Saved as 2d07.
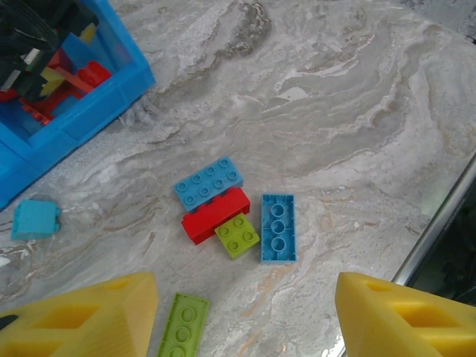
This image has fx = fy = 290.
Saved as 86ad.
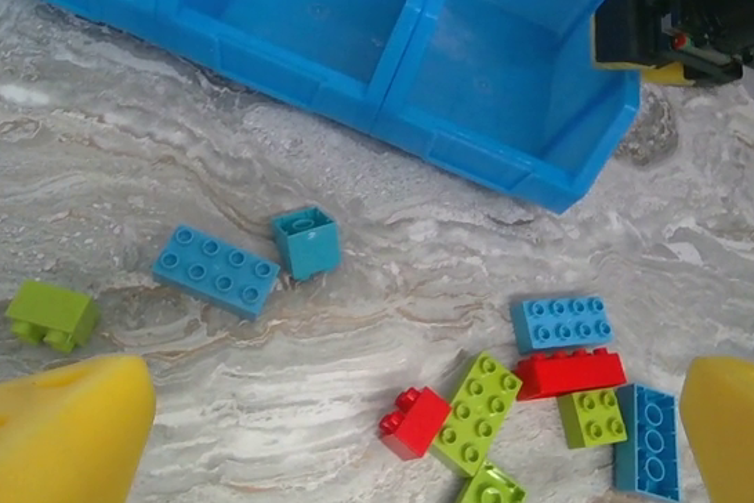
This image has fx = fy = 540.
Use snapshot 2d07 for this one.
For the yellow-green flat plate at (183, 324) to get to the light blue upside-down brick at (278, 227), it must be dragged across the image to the right.
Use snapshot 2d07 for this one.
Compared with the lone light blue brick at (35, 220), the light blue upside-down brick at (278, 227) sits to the right in the photo.
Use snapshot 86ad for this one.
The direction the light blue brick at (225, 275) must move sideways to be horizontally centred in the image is right.
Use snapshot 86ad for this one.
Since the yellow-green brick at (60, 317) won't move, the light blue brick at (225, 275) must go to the left in the image to meet it.
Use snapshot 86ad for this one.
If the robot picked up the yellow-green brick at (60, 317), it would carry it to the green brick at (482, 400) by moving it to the right in the frame.
